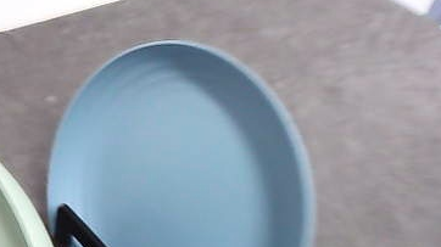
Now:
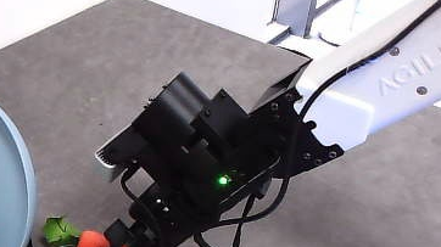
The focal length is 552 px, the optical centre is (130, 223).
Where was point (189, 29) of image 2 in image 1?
[393, 15]
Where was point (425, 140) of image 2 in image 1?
out of view
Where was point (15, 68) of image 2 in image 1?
[173, 21]
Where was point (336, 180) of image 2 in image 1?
out of view
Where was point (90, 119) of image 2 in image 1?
hidden
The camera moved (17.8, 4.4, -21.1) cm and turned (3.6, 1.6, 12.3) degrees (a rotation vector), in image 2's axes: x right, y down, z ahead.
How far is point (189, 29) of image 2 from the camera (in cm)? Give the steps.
Same point in image 1: (393, 15)
Lens distortion: small
Without the rotation = (393, 15) rotated by (-3.6, -1.6, -12.3) degrees = (324, 8)
Shift in x = 324 − 189 = 135 px
Pixels from centre = 324 − 130 = 194 px
Depth = (focal length × move right − pixels from centre × move ahead) ÷ shift = (552 × 17.8 − 194 × (-21.1)) ÷ 135 = (9825.6 − (-4093.4)) ÷ 135 = 13919 ÷ 135 = 103.1 cm
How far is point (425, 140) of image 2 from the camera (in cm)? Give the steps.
Same point in image 1: out of view, so can't triangulate
Estimated depth ≈ 78.0 cm
